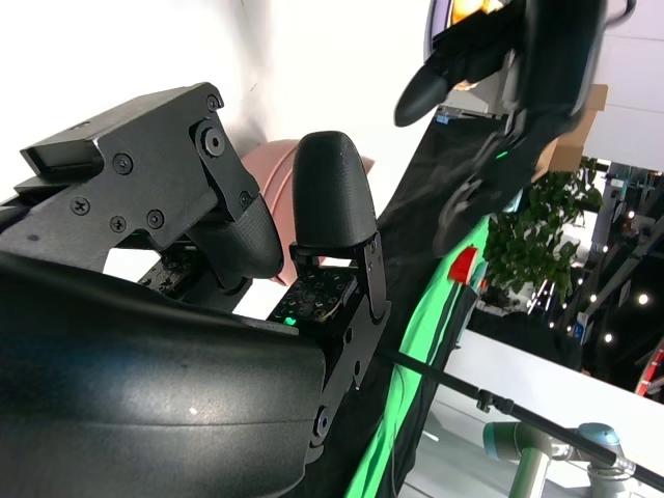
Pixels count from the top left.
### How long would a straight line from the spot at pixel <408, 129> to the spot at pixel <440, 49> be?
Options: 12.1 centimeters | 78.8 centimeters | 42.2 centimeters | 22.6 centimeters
42.2 centimeters

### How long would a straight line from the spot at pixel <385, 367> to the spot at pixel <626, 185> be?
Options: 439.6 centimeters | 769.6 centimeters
439.6 centimeters

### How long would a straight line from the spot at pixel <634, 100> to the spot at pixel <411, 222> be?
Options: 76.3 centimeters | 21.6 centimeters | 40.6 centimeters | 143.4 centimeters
143.4 centimeters

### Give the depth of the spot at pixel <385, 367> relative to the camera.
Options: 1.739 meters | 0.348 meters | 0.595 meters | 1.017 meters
1.017 meters

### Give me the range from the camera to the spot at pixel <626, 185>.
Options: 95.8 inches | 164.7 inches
164.7 inches

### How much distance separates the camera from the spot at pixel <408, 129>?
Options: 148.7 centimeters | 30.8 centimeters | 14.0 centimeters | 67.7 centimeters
67.7 centimeters

